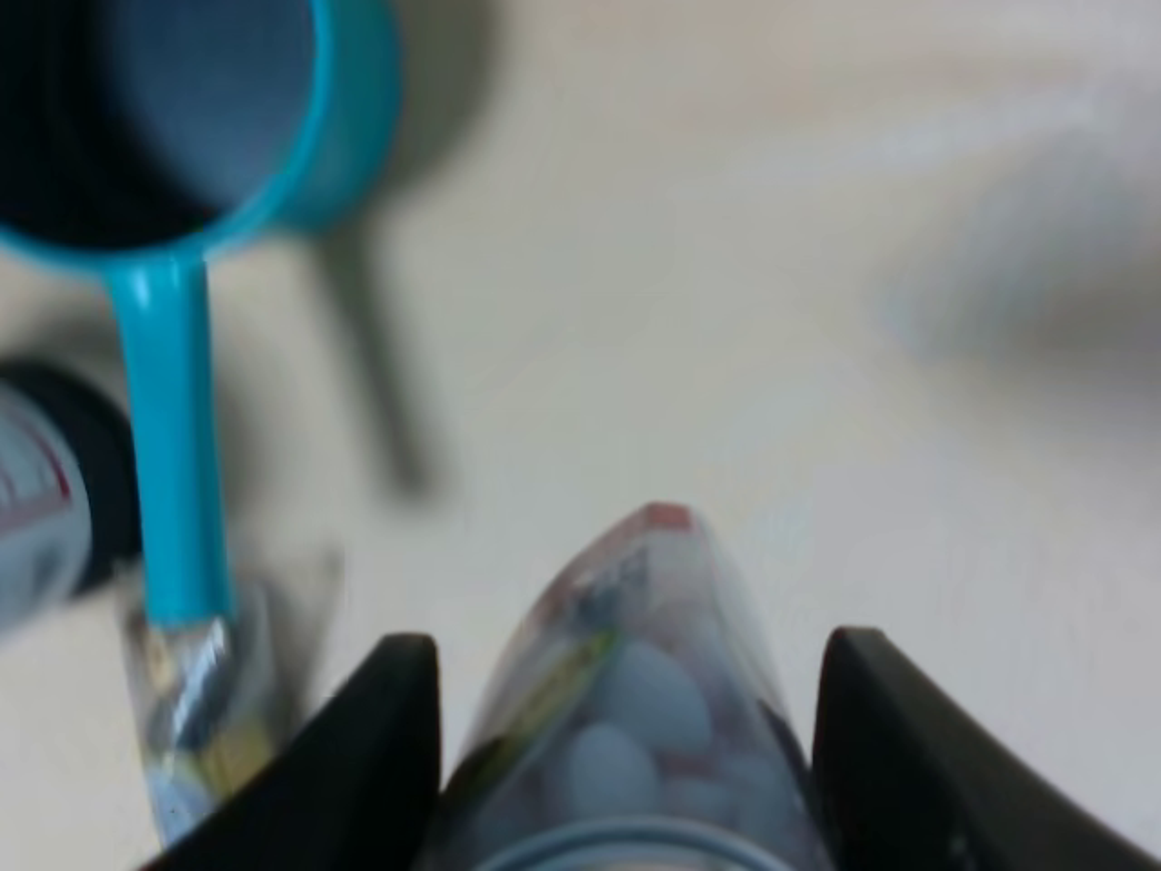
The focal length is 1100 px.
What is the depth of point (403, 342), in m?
0.29
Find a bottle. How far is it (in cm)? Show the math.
Position in the image: (69, 516)
Opposite edges: (70, 374), (70, 597)
Size in the image = 597 - 374 = 223 px
Real size ≈ 6.2 cm
Depth = focal length · real size / size in the image = 1100 · 6.2 / 223 = 30.6 cm
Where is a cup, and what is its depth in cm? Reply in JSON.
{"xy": [178, 127], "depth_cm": 29.8}
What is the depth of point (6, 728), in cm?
33.1
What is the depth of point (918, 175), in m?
0.28
